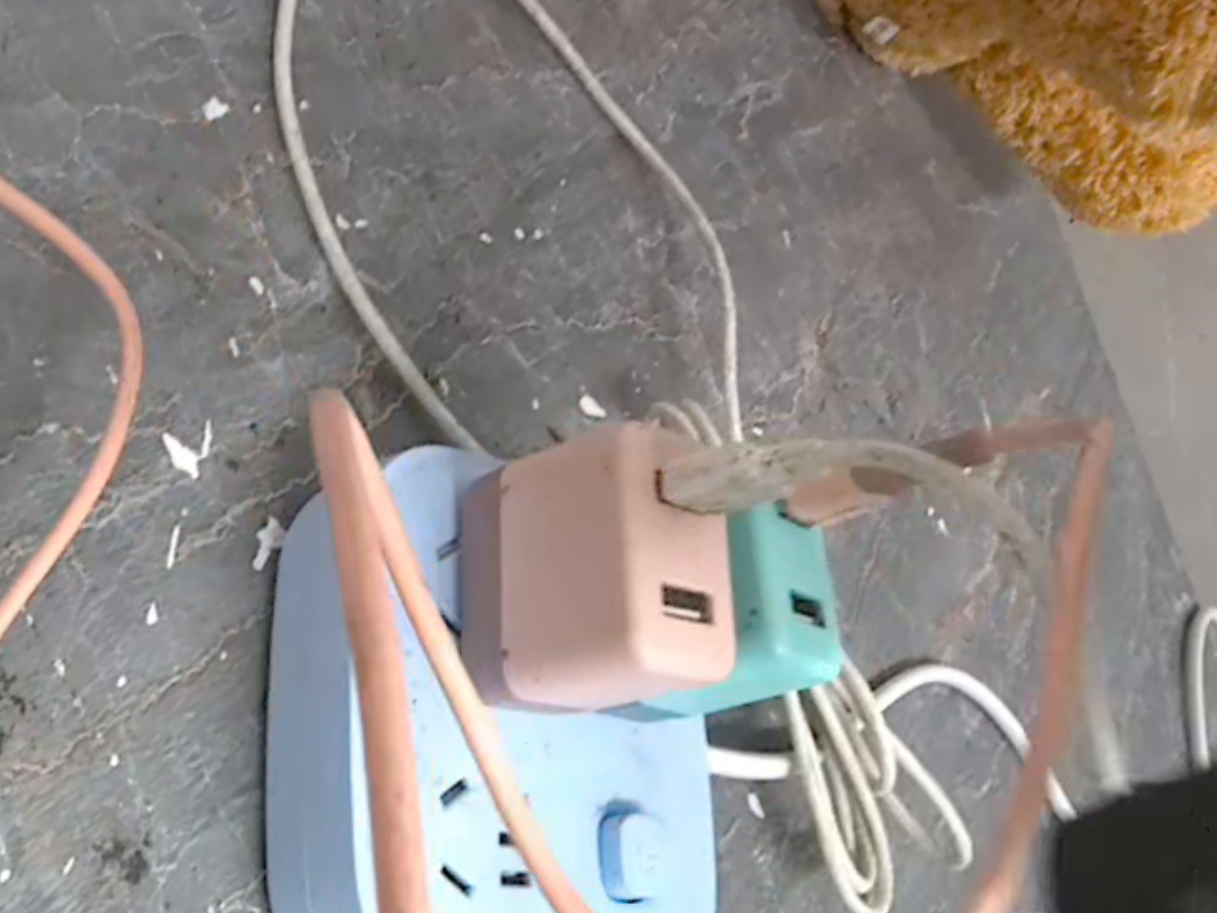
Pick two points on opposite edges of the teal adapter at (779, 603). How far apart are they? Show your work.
True size ≈ 3.6 cm
Edge pixels: (730, 709), (815, 527)
Size in pixels = √((815 - 730)² + (709 - 527)²) = 201 px
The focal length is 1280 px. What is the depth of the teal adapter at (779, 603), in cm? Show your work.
Distance from the camera = focal length × true size / size in pixels = 1280 × 3.6 / 201 = 22.9 cm
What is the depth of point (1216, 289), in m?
0.61
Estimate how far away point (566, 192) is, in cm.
35.5
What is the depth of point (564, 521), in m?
0.22
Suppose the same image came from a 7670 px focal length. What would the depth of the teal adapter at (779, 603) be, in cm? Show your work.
Distance from the camera = focal length × true size / size in pixels = 7670 × 3.6 / 201 = 137.4 cm
